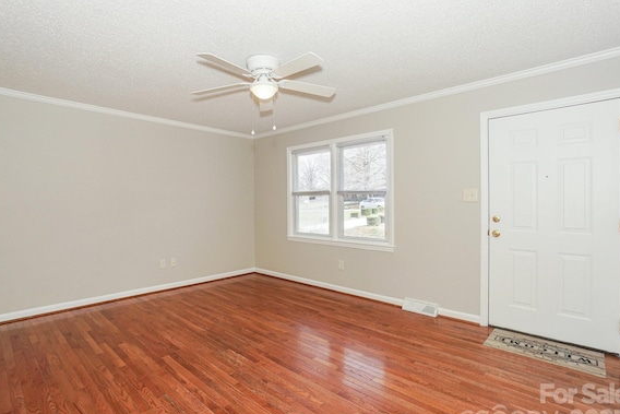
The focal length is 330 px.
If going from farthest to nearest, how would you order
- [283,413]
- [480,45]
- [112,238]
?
[112,238], [480,45], [283,413]

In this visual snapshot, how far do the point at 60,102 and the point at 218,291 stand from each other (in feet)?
9.85

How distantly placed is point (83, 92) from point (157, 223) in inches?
72.8

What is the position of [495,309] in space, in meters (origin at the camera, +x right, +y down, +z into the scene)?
(1.82, 1.02, 3.26)

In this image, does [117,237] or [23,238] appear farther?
[117,237]

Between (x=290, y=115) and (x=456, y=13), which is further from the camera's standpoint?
(x=290, y=115)

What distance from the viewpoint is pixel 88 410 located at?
197 cm

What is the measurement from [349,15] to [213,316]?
3156 mm

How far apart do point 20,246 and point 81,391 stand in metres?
2.22

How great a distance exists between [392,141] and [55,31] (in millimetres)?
3280

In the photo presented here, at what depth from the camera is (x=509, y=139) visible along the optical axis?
3.17 metres

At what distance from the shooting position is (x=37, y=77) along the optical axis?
10.0ft

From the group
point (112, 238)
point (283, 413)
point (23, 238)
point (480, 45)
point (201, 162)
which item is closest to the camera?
point (283, 413)

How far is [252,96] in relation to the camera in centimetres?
367

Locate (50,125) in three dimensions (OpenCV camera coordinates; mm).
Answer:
(-2956, -930, 3698)

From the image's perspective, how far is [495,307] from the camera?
3.26 metres

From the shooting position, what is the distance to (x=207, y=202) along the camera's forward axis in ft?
17.0

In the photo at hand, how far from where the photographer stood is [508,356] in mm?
2666

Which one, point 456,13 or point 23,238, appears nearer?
point 456,13

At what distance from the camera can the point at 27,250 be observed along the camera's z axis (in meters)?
3.52

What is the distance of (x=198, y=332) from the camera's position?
3.17m

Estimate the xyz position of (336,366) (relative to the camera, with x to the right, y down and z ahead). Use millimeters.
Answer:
(204, 1237, 2519)

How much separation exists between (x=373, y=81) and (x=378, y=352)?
8.26ft
